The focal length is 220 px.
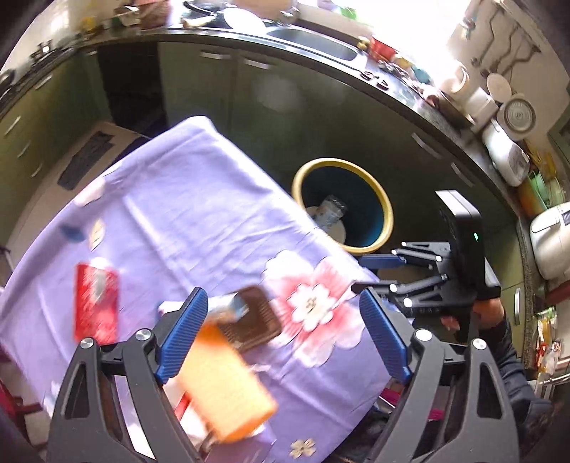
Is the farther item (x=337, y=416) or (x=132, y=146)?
(x=132, y=146)

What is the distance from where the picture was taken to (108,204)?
26.7 cm

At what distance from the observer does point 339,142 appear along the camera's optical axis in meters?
0.725

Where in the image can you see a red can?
(96, 302)

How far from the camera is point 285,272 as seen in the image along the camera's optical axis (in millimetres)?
297

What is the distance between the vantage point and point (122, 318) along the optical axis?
215 millimetres

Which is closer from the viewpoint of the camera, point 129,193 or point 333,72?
point 129,193

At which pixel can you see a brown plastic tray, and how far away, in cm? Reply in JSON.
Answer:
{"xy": [254, 316], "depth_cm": 23.4}

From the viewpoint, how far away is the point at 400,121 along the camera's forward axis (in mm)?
552

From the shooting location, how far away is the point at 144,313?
8.97 inches

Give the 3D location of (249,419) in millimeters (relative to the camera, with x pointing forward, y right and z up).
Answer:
(131, -28, -154)

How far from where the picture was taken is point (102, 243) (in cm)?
24.6

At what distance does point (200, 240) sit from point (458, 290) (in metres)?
0.317

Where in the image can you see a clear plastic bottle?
[330,212]

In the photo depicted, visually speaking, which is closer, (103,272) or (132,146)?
(103,272)

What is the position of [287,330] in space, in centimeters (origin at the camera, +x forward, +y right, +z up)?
(26.3, 0.6, -12.6)

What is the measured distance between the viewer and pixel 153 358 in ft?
0.207

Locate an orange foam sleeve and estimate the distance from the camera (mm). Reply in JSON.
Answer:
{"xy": [224, 385], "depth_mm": 158}

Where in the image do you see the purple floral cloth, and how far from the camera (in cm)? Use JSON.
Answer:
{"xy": [177, 214], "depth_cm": 29.4}

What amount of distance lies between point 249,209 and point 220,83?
0.661 metres

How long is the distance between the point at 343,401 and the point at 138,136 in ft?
5.616

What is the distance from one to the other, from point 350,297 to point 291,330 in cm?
10.0

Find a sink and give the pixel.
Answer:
[313, 40]
